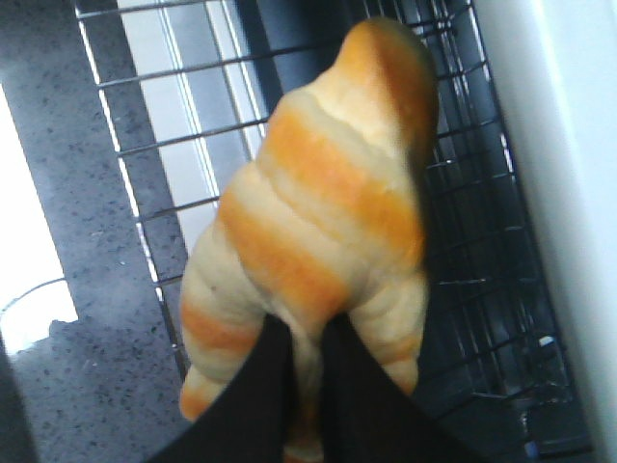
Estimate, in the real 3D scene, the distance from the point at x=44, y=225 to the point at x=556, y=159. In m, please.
0.205

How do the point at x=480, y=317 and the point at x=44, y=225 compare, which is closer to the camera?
point at x=44, y=225

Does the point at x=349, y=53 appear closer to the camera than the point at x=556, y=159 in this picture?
No.

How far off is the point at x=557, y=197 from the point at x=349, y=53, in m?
0.056

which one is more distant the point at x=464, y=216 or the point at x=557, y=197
point at x=464, y=216

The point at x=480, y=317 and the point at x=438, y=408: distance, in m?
0.052

